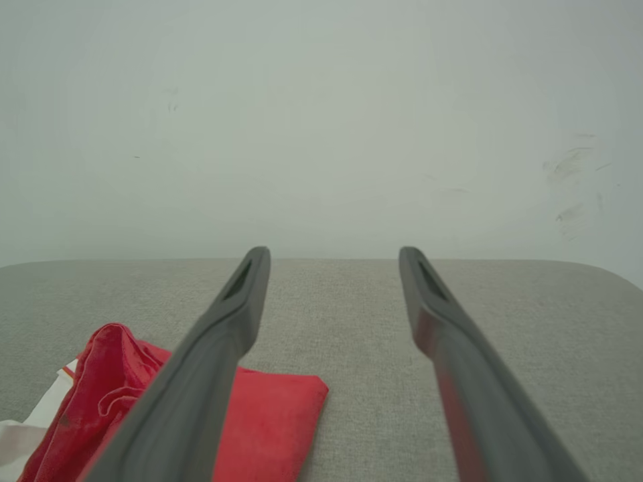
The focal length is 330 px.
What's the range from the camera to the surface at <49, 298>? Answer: ~18.3 in
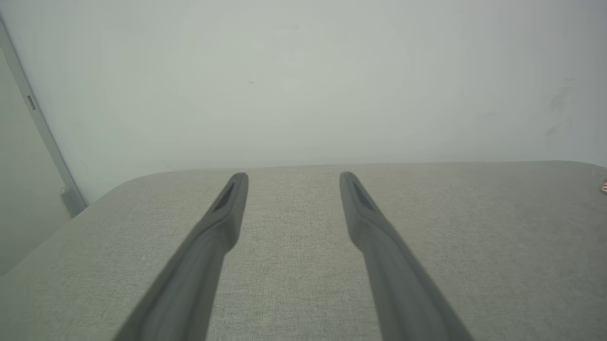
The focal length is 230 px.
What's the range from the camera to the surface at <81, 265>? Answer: ~10.8 in
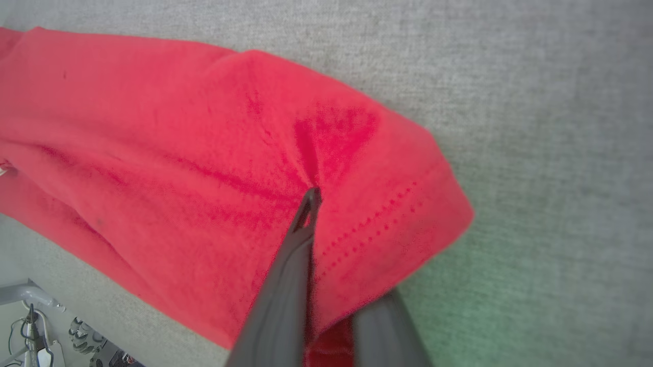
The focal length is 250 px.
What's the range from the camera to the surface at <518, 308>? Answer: ~3.1 in
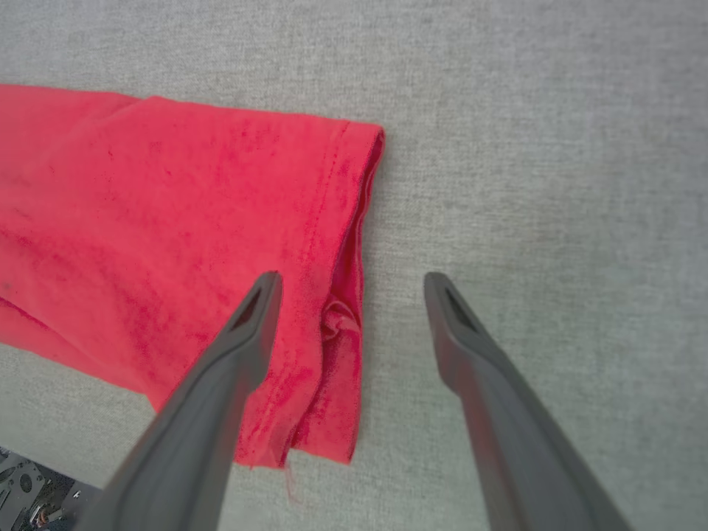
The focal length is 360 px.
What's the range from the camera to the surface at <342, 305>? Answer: ~5.5 in
